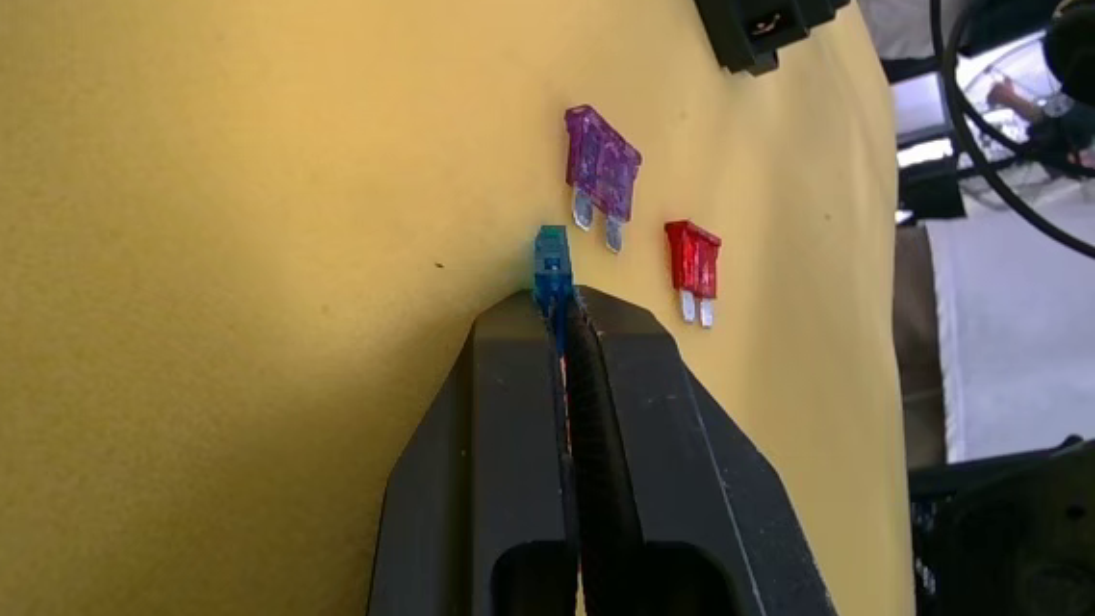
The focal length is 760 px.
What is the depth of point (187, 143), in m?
0.068
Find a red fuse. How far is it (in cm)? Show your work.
Position in the image: (695, 247)
Opposite edges: (692, 222), (692, 322)
Size in the image = 322 - 222 = 100 px
Actual size ~ 1.9 cm
Distance from the camera = focal length * actual size / size in the image = 760 * 1.9 / 100 = 14.4 cm
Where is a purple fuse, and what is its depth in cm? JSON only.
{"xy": [601, 174], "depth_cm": 12.4}
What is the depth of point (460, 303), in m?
0.092
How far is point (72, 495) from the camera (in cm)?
5.5
